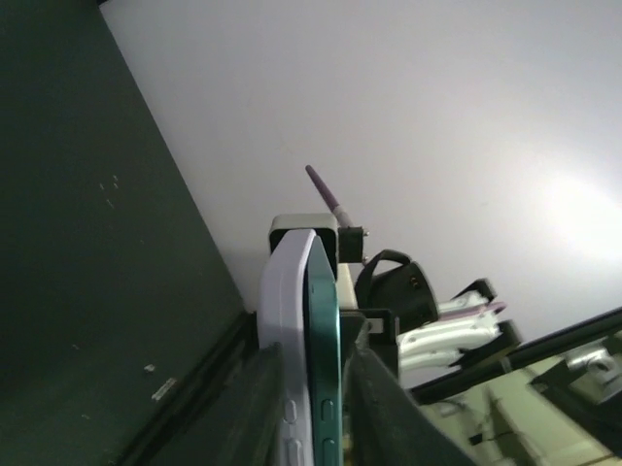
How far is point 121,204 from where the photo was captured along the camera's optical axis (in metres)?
0.500

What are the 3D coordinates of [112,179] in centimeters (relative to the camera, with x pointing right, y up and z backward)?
(-26.4, 7.5, -50.2)

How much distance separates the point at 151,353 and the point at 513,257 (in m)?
0.665

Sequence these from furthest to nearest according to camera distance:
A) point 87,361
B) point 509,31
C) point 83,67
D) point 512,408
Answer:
point 512,408 > point 509,31 > point 83,67 > point 87,361

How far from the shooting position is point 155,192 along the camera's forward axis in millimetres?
598

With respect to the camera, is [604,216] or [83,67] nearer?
[83,67]

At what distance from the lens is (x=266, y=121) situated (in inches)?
30.17

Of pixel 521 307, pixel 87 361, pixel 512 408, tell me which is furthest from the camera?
pixel 512 408

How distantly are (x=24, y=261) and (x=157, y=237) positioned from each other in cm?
22.5

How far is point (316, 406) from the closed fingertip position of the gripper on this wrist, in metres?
0.015

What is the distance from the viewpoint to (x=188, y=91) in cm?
77.4

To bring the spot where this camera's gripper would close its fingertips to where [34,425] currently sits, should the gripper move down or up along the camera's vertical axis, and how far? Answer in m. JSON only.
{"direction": "down", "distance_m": 0.106}

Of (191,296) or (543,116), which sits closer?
(191,296)

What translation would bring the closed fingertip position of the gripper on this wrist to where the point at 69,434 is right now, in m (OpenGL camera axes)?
(-0.193, -0.124, -0.203)

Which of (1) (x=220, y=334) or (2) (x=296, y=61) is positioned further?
(2) (x=296, y=61)

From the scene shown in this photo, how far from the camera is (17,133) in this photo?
14.95 inches

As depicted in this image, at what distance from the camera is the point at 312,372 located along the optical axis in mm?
104

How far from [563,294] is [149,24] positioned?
98.8 centimetres

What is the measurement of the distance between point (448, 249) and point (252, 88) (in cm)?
50.7

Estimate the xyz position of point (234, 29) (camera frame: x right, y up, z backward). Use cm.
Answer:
(-15.3, 40.9, -75.1)

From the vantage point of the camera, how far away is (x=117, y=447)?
33.5 cm

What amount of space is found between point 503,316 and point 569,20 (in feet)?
1.838

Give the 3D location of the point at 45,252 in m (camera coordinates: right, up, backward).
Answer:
(-0.247, -0.016, -0.350)

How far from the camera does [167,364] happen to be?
45.1cm

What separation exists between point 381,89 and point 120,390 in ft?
2.129

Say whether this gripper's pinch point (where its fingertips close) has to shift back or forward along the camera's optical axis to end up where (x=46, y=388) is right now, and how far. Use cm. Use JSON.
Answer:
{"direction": "forward", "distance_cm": 20.1}

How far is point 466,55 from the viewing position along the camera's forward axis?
70.6 cm
